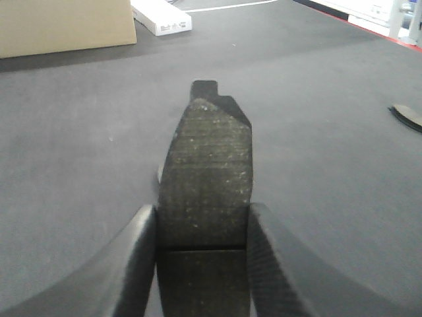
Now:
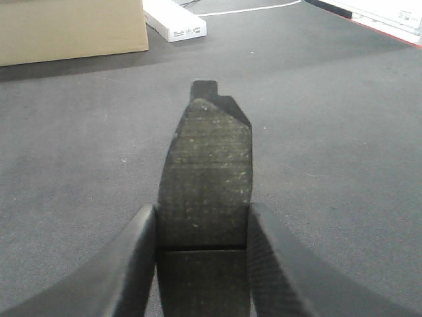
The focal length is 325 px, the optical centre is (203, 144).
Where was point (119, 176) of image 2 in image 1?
[107, 151]
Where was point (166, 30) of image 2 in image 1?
[153, 24]
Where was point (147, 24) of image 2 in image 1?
[135, 19]
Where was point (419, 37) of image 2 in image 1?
[389, 30]
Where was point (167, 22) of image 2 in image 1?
[154, 18]
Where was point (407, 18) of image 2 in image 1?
[378, 12]
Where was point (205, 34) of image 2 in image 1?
[190, 28]
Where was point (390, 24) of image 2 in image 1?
[363, 18]
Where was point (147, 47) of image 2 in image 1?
[135, 41]
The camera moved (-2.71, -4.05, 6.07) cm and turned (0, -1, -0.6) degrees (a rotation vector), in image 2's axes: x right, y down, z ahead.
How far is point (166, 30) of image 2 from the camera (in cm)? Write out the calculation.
Match in image 1: (153, 24)
Lens distortion: small
With the camera's turn undone = (153, 24) rotated by (0, 1, 0.6) degrees = (160, 24)
Shift in x = 160 - 166 = -6 px, too small to triangulate
Depth by eye: about 107.6 cm
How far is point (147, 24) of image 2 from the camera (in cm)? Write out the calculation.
Match in image 1: (135, 19)
Lens distortion: small
With the camera's turn undone = (135, 19) rotated by (0, 1, 0.6) degrees = (142, 19)
Shift in x = 142 - 147 = -5 px, too small to triangulate
Depth by eye: about 123.9 cm
